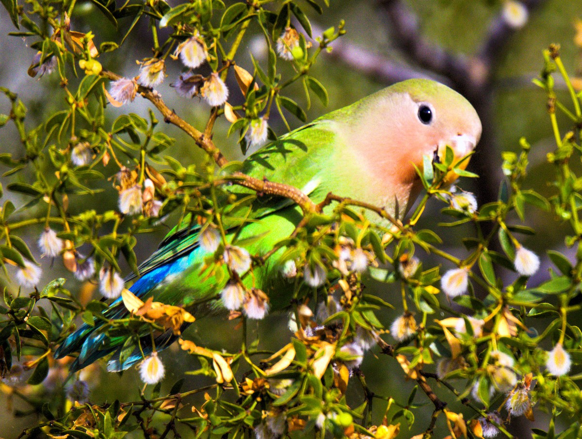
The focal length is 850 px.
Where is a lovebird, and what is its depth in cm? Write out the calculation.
Pixel: (316, 169)
Edge pixels: (57, 355), (456, 93)
Apparent size = √((456 − 57)² + (355 − 93)²) = 477 px
Real size ≈ 17.3 cm
Depth = focal length × real size ÷ apparent size = 850 × 17.3 ÷ 477 = 30.8 cm
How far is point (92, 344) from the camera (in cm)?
26.6
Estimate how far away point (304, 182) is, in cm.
30.7
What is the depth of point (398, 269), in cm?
20.7
